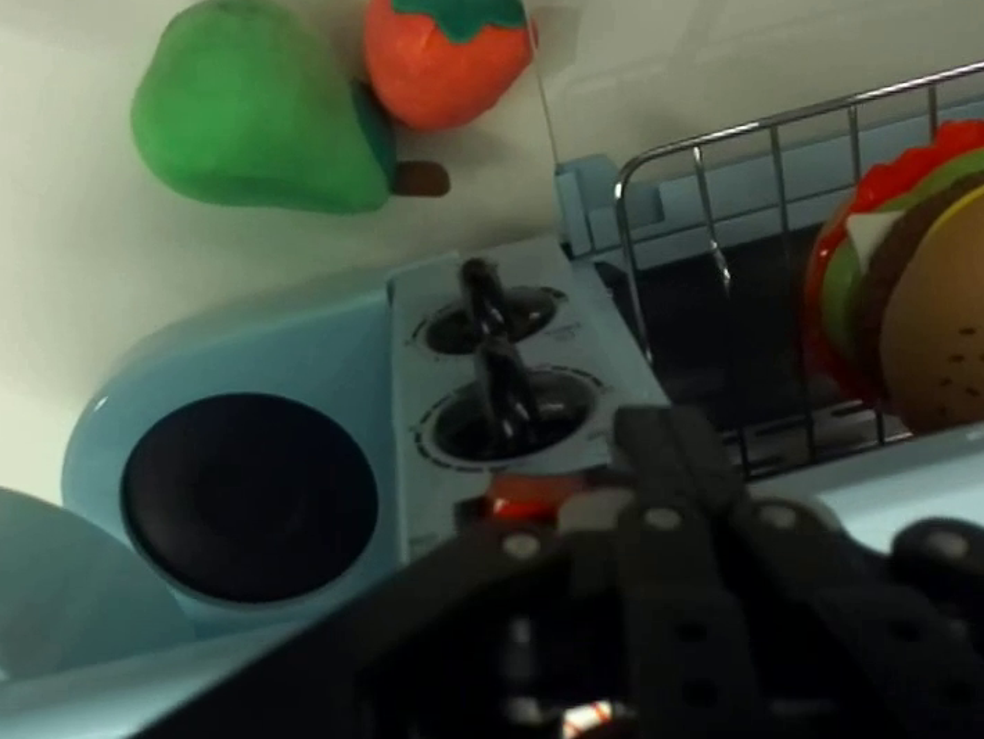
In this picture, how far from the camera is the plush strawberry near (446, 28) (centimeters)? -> 28.8 cm
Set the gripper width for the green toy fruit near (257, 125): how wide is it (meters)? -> 0.072 m
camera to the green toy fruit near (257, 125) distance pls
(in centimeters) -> 28.4 cm
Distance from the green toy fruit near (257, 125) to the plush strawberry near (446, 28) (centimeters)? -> 6.0 cm
